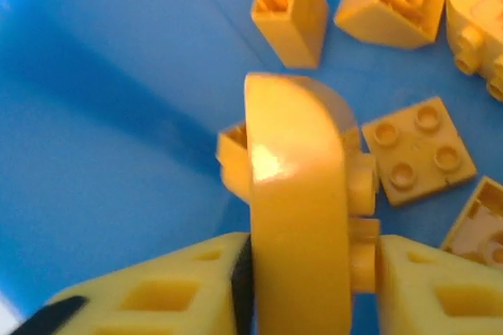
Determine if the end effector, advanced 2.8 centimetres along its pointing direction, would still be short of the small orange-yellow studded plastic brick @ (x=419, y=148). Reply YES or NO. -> YES
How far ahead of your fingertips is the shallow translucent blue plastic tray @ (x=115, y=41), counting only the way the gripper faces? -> approx. 3.6 centimetres
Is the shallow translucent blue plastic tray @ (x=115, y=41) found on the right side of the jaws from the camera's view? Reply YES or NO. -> NO
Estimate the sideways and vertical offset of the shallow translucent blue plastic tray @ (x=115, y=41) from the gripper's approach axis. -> 5.2 centimetres to the left, 3.8 centimetres up
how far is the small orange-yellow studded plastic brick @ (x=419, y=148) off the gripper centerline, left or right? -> 3.7 centimetres to the right
